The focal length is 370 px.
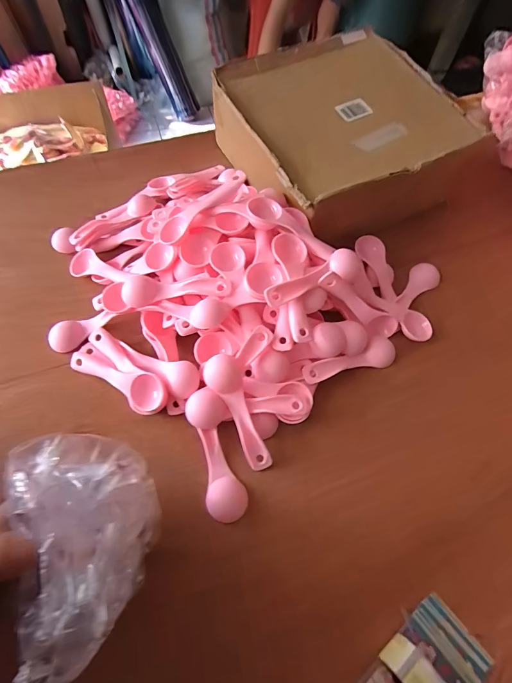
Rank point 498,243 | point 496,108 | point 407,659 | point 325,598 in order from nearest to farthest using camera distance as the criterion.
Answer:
1. point 407,659
2. point 325,598
3. point 498,243
4. point 496,108

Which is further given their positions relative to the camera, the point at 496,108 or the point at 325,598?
the point at 496,108

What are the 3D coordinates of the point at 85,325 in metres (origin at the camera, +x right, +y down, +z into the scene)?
(-0.185, -0.017, 0.402)

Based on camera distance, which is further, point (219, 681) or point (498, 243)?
point (498, 243)

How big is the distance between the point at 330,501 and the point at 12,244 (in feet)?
1.581

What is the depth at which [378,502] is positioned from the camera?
338 millimetres

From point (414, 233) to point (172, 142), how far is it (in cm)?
39.8

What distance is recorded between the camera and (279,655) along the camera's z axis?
289 mm

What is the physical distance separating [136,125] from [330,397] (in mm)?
2707

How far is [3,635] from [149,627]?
4.36 inches

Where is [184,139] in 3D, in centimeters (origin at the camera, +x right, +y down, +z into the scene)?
(-11.4, -32.1, 58.9)

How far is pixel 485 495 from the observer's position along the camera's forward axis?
346 mm

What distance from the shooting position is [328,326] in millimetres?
379

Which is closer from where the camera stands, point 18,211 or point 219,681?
point 219,681

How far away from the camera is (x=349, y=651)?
0.938 ft

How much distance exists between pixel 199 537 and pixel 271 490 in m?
0.073

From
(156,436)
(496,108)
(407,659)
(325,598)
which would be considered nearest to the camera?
(407,659)

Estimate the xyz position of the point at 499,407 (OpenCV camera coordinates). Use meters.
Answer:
(0.256, 0.070, 0.389)

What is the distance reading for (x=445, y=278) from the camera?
1.543 ft

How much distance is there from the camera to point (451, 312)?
1.470 ft

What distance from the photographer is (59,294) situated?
1.448ft

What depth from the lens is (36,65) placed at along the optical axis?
2.170m

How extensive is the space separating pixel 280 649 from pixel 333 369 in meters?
0.236
